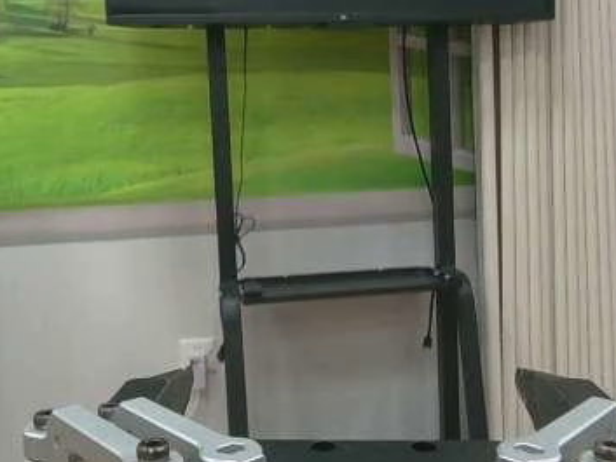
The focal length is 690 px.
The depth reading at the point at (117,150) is five feet.
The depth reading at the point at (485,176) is five feet.
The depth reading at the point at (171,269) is five feet.
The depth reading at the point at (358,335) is six feet.
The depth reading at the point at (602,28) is five feet.
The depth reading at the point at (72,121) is five feet.
